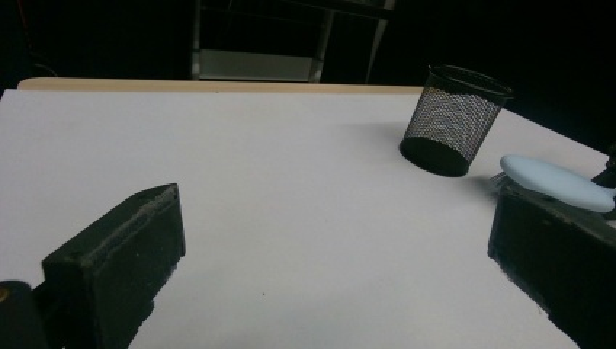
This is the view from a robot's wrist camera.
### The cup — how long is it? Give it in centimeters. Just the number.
12.2

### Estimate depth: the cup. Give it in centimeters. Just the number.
30.9

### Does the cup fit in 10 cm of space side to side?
yes

